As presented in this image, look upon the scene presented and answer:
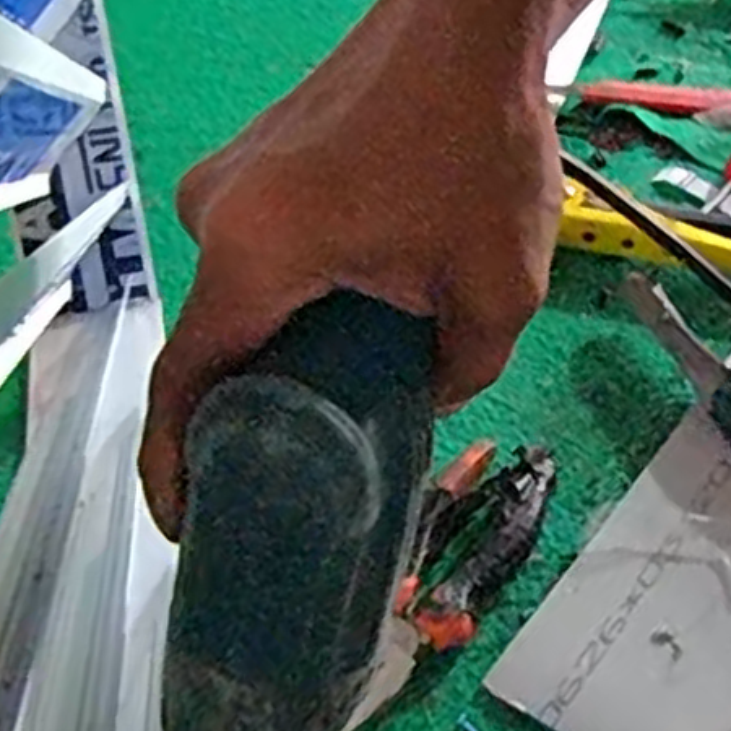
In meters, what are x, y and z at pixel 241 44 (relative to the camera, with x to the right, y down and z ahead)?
(-0.105, -0.273, 0.867)

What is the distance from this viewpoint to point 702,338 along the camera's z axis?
0.590 meters

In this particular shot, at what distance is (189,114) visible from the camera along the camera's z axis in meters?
0.810

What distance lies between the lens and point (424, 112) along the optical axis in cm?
24.3

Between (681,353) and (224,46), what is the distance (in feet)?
1.621

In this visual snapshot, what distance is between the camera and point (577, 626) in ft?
1.531

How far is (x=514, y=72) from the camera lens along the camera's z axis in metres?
0.244

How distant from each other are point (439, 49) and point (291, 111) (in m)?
0.040

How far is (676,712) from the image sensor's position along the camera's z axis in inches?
17.24

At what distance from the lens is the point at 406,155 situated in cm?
24.2

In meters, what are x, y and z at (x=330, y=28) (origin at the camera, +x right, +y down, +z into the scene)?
(-0.030, -0.293, 0.881)

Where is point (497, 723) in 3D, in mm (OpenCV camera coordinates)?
(56, 147, 445)

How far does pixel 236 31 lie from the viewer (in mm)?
881

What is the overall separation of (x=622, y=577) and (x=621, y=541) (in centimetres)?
1.9

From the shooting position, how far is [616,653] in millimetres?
457

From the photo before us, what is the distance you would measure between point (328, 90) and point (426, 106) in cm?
2.5
